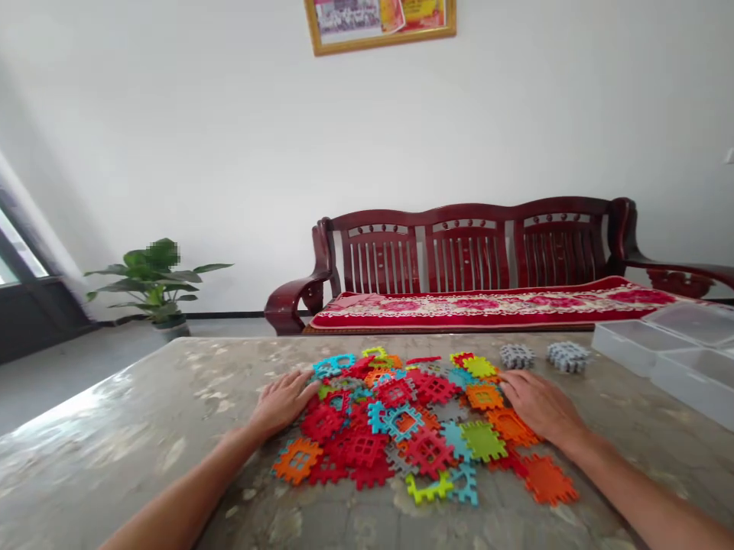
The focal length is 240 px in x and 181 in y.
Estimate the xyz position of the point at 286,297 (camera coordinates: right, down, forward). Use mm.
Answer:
(-318, 118, 1005)

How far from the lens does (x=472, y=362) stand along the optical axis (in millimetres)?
481

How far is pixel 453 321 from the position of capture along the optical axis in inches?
36.11

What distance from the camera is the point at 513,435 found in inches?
12.84

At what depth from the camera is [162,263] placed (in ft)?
5.538

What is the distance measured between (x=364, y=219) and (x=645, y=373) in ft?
4.407

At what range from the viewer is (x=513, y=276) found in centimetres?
131.6

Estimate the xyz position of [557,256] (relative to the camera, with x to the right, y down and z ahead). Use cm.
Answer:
(107.1, -13.6, 124.7)

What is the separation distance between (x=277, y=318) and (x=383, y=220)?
88.8cm

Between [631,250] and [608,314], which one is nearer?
[608,314]

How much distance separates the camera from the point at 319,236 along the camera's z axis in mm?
1383

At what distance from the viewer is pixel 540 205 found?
124.7 cm

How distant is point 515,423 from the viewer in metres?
0.346

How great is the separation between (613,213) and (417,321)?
4.253ft

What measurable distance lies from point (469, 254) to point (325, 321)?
3.021ft

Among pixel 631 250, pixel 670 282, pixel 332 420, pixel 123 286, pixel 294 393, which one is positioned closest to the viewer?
pixel 332 420

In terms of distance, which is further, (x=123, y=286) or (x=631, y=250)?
(x=123, y=286)

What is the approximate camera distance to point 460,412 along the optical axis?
1.210ft

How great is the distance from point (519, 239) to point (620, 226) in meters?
0.488

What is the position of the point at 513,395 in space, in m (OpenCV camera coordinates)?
(0.237, 0.258, 0.371)

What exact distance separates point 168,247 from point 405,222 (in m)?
1.454

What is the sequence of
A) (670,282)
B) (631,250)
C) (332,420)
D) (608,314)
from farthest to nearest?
1. (631,250)
2. (670,282)
3. (608,314)
4. (332,420)
